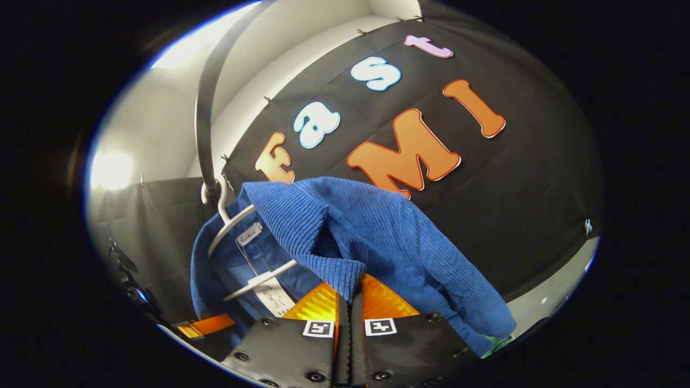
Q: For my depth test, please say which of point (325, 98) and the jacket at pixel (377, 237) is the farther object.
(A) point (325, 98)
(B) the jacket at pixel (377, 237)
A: A
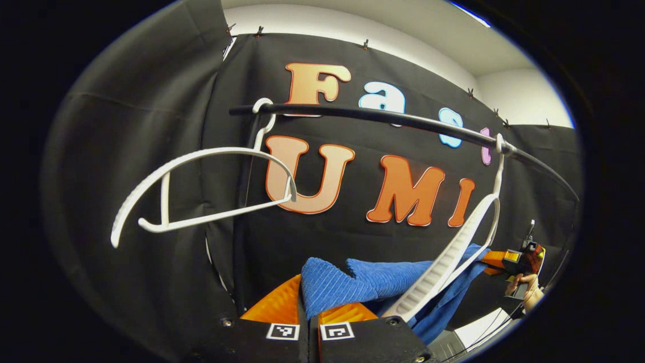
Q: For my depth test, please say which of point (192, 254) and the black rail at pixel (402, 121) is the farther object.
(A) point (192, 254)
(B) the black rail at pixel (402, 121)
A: A
